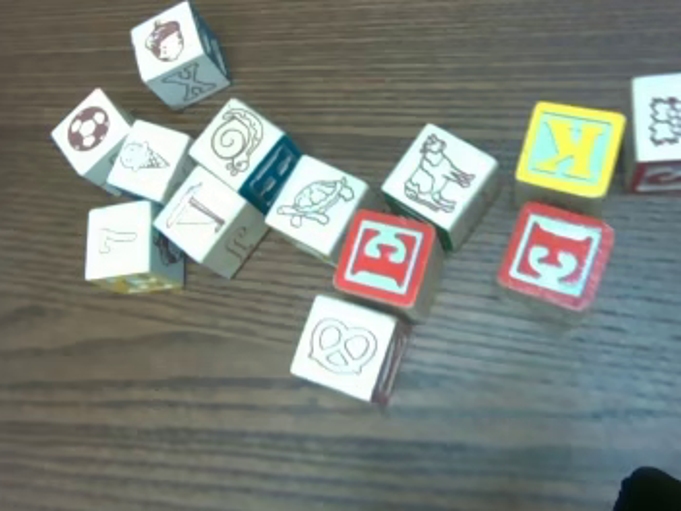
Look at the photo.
Horizontally, the white cube at [182, 68] is offset from the gripper to the left.
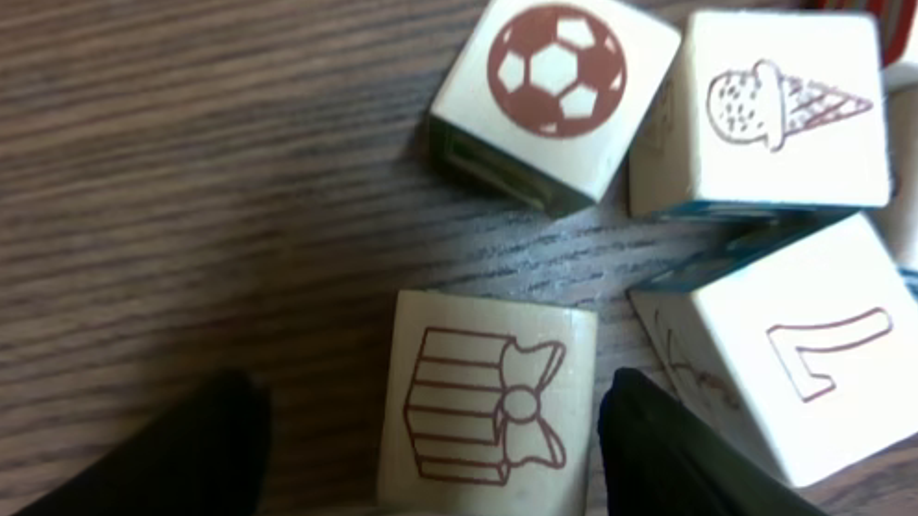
Horizontally, the white cube at [804, 356] is offset from the gripper to the right.
